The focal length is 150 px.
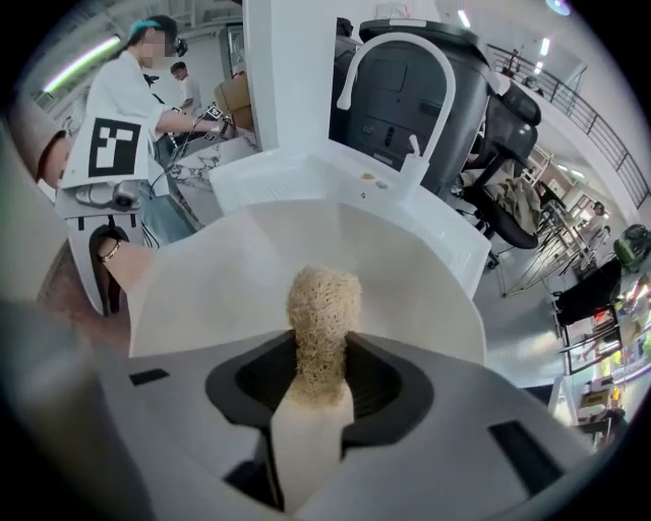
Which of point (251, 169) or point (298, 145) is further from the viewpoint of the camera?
point (298, 145)

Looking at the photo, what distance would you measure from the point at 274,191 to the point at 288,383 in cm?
44.6

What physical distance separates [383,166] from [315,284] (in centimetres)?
50.2

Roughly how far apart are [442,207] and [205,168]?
0.998 metres

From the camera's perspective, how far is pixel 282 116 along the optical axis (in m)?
0.425

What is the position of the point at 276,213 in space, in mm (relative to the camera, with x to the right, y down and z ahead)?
(-57, -53, 180)

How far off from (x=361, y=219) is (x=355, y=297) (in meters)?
0.126

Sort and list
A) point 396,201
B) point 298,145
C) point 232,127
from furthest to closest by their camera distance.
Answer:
point 232,127
point 298,145
point 396,201

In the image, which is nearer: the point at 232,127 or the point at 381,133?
the point at 381,133

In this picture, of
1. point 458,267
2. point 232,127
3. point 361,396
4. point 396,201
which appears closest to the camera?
point 361,396

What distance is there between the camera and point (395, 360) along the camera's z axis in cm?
6.3

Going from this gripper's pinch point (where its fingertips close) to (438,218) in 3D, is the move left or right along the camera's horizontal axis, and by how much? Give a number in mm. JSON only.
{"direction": "right", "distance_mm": 298}

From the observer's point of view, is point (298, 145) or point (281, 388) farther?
point (298, 145)

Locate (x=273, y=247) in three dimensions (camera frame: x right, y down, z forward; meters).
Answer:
(-0.065, -0.012, 0.195)

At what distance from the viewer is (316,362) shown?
0.094m

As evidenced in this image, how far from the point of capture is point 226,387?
1.61 inches

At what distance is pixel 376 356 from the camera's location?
0.069 metres

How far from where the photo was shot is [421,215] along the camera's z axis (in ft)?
1.108

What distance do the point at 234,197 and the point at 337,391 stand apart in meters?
0.429

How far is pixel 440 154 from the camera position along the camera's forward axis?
453mm

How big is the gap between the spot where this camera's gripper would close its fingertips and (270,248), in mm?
124

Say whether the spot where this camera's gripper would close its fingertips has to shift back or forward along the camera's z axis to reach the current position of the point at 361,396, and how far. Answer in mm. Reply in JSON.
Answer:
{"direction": "back", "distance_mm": 28}

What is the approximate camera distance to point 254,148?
2.264 ft

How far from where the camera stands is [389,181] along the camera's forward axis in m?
0.413

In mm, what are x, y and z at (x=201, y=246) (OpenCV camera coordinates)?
(-132, -11, 143)

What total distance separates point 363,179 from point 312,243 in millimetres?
335

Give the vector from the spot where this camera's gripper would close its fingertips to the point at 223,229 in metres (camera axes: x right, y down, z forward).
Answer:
(-0.106, -0.084, 0.049)
